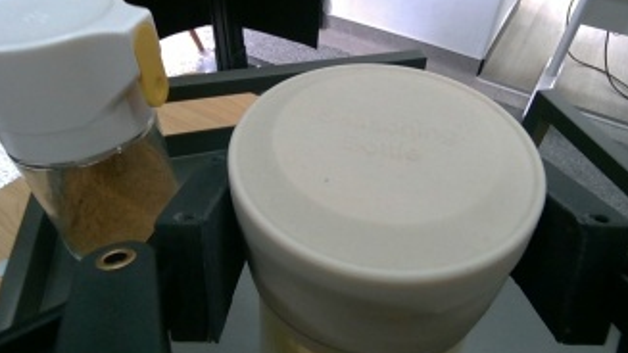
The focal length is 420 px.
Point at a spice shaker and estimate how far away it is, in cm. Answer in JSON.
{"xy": [50, 47], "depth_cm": 12.8}
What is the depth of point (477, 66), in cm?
186.8
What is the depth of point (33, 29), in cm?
13.4
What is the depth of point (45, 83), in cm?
13.4
